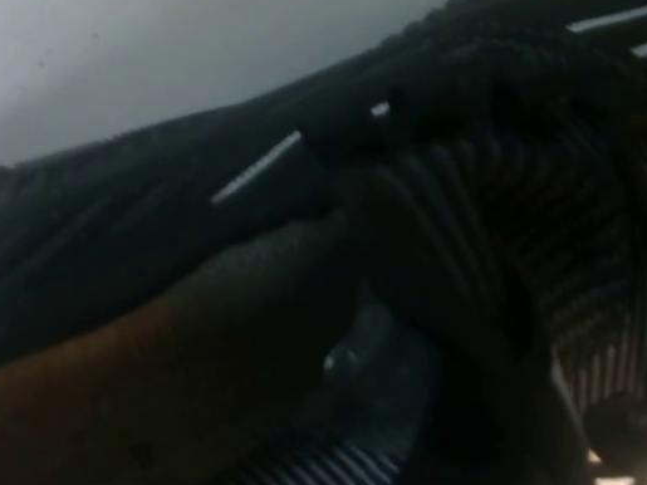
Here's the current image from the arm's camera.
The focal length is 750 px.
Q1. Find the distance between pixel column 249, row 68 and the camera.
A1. 18.3 cm

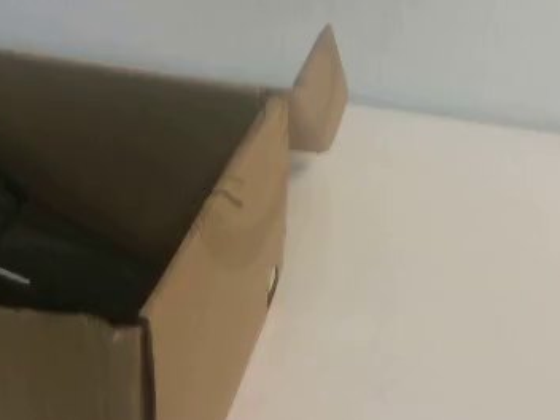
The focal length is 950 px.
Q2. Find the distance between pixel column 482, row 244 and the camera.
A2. 59.5 cm

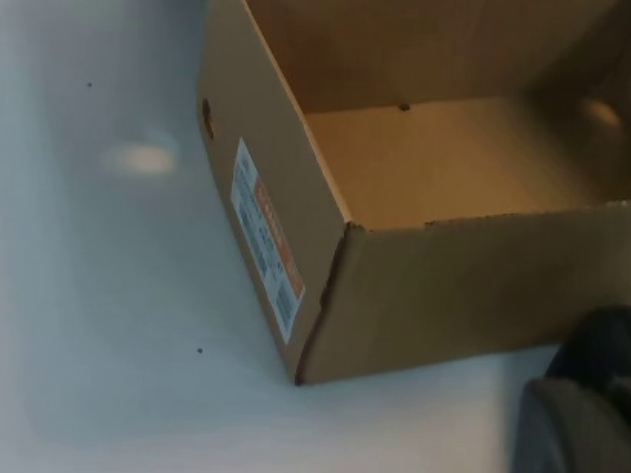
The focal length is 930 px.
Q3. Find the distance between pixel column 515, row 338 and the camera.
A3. 51.2 cm

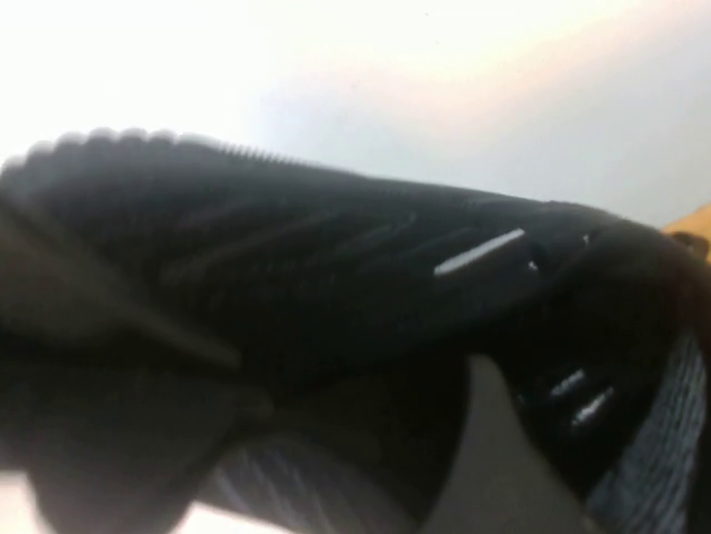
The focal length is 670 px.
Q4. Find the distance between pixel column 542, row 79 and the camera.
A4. 45.0 cm

